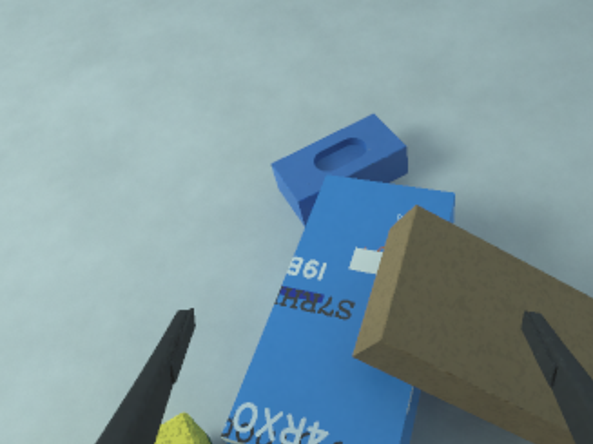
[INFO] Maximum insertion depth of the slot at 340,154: 0.6 centimetres
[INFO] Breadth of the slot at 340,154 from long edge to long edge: 1.8 centimetres
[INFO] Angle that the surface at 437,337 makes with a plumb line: 59°
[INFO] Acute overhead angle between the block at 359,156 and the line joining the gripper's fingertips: 29°
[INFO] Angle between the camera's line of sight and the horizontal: 51°
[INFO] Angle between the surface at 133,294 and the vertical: 90°
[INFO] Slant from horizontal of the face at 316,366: 0°
